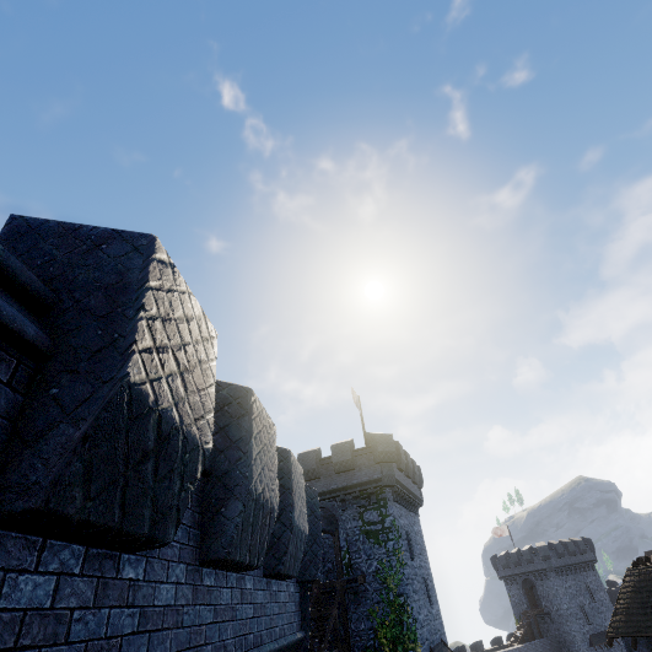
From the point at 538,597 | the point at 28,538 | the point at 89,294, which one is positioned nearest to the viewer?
the point at 28,538

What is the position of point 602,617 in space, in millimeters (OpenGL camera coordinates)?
(38735, -40612, -54907)

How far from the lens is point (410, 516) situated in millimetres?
29404

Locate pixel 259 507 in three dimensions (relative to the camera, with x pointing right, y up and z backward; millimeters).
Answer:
(-743, -2075, -4654)

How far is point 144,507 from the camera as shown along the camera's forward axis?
2.57 meters

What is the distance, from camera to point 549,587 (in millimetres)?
55827

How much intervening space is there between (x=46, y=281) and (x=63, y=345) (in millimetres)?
615

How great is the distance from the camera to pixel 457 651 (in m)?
52.6

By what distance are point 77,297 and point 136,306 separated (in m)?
0.41

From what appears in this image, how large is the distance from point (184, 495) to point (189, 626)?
4.94 feet

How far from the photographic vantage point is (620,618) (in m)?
24.5

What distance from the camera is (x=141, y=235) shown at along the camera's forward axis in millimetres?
2845

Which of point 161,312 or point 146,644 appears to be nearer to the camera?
point 161,312

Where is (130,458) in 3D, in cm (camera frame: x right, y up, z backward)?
(-112, -76, -237)

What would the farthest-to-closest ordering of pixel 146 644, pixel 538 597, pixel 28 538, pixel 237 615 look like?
pixel 538 597, pixel 237 615, pixel 146 644, pixel 28 538

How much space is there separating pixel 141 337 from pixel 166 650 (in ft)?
8.33

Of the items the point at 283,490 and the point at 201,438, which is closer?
the point at 201,438

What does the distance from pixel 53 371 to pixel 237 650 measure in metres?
4.16

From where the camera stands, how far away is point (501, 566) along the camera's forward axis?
6298 cm

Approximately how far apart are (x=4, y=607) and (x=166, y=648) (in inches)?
69.5

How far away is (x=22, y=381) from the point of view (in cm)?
220

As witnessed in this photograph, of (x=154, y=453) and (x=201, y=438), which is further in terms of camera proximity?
(x=201, y=438)

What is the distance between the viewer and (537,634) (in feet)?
186
